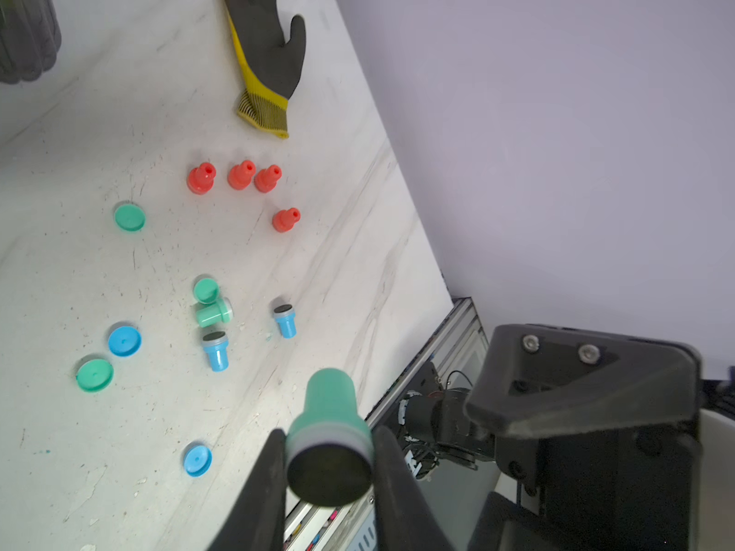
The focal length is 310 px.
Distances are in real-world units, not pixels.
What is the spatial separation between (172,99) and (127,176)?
0.350ft

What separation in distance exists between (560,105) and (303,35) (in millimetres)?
400

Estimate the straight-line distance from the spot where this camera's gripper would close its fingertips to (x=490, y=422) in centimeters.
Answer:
5.0

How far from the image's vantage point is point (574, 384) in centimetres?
11.8

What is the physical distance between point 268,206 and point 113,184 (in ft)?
0.562

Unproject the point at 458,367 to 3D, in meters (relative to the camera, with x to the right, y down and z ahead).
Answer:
(0.181, 0.177, 0.668)

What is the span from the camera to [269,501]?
0.067 metres

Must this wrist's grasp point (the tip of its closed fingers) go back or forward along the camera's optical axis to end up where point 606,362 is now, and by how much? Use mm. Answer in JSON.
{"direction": "forward", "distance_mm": 35}

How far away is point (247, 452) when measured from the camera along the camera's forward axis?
1.110ft

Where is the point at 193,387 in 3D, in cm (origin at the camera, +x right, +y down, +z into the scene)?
(-18.4, 11.0, 30.7)

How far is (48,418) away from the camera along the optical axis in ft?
0.742

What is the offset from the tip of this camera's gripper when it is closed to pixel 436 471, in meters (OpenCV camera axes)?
(0.129, 0.276, 0.476)

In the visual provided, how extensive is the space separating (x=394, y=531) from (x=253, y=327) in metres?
0.333

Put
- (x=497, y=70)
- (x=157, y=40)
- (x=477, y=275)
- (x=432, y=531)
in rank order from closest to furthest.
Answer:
(x=432, y=531), (x=157, y=40), (x=497, y=70), (x=477, y=275)

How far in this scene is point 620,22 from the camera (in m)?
0.437

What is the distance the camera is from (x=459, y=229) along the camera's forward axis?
686 mm

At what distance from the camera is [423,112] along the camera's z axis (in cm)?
62.3

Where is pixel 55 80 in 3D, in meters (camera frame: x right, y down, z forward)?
(-0.294, -0.172, 0.256)

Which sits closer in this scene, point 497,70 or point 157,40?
point 157,40

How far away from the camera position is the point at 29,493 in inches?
8.38

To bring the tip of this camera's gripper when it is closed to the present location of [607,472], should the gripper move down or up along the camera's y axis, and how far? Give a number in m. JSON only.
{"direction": "down", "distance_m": 0.028}

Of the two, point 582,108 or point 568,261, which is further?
point 568,261

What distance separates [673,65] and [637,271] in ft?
0.885

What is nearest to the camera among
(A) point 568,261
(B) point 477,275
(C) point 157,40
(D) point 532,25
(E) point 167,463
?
(E) point 167,463

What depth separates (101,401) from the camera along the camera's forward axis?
0.826ft

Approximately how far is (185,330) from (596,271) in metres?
0.644

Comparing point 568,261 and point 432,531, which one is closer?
point 432,531
